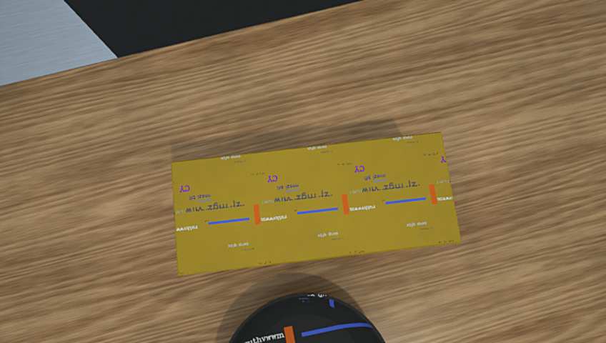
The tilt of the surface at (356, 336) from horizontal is 35°.
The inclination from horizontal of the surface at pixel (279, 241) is 0°.
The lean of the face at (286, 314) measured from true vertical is 55°.
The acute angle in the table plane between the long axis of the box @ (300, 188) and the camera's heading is 83°.
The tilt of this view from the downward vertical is 11°.
